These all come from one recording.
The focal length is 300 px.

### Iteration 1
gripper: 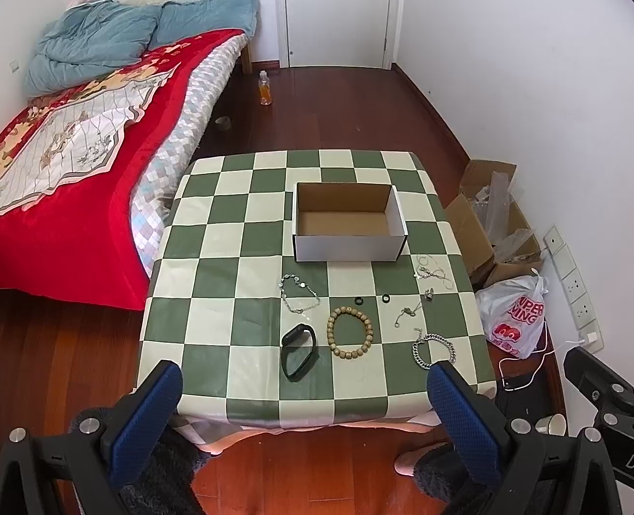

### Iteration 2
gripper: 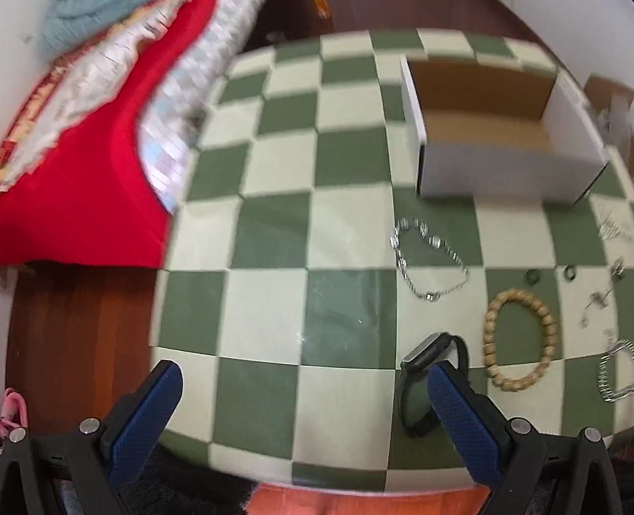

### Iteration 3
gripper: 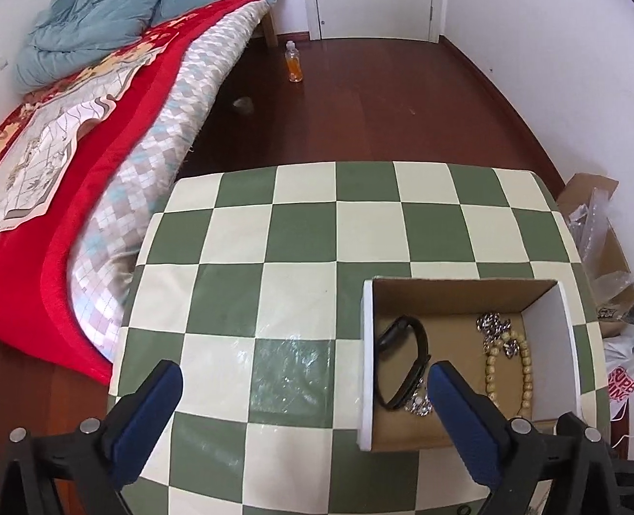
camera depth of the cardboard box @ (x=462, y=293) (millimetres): 225
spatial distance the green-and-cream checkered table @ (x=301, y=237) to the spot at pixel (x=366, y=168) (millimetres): 133
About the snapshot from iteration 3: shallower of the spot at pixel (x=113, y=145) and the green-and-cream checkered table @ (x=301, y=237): green-and-cream checkered table @ (x=301, y=237)
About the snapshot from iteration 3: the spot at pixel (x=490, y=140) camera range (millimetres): 1070
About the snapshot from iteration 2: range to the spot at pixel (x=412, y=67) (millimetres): 241
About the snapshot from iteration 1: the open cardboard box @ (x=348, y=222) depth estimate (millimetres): 561
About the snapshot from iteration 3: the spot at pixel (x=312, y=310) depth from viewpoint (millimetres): 280
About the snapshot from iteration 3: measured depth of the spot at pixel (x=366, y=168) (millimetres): 371
